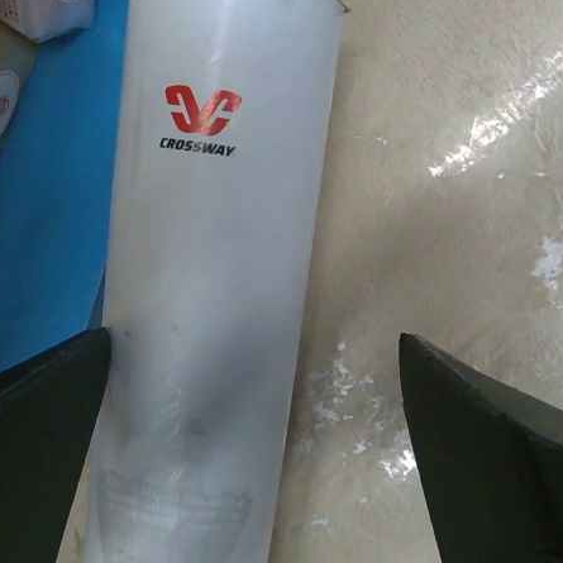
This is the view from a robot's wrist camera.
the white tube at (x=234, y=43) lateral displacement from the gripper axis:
0.3 centimeters to the left
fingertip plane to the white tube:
4.2 centimeters
